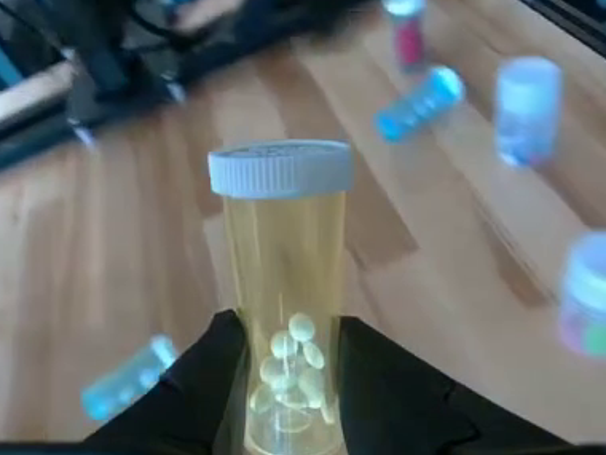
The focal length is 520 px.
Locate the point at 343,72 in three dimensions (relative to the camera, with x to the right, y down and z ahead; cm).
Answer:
(3.5, -13.7, 47.3)

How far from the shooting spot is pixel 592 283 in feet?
0.74

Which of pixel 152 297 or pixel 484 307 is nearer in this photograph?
pixel 484 307

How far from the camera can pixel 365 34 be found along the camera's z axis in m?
0.50

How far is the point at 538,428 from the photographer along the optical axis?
65mm

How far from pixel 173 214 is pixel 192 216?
0.75 inches

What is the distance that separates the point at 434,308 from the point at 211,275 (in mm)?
153

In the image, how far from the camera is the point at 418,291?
312 millimetres

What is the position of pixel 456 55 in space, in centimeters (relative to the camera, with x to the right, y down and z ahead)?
(12.5, -14.1, 44.4)

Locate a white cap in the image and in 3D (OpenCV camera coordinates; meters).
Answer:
[278, 168], at (-0.005, -0.011, 0.097)

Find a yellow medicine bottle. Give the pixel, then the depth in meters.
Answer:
(281, 294), 0.106 meters

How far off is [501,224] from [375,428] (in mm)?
270

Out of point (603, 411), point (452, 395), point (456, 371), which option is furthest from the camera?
point (456, 371)

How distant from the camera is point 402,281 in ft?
1.04

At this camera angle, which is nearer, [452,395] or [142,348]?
[452,395]

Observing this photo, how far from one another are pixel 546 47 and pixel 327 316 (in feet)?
1.28

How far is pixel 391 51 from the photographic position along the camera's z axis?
473 mm

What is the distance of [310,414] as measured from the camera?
109 mm

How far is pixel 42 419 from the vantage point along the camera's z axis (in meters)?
0.32
